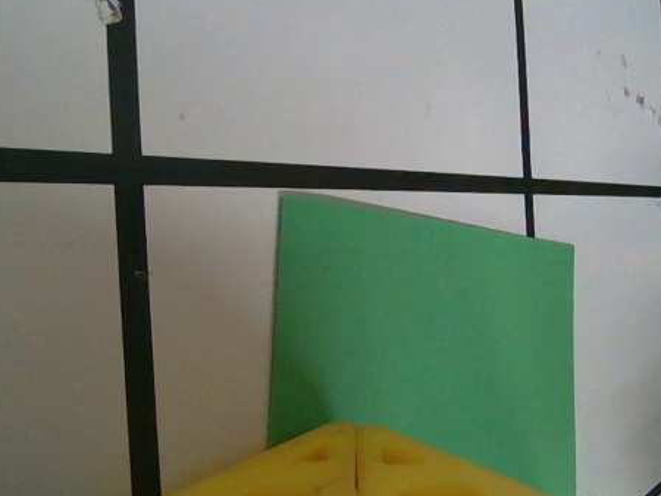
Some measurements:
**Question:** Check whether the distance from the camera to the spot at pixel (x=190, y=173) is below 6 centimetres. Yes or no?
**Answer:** No

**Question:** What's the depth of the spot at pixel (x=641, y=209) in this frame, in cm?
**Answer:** Approx. 18.9 centimetres

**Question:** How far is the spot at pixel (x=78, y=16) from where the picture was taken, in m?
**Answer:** Approx. 0.073 metres

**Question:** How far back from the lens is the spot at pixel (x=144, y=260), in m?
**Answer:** Approx. 0.078 metres

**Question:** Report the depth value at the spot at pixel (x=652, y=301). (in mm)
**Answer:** Approx. 193 millimetres

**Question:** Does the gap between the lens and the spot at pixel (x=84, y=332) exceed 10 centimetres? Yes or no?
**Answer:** No

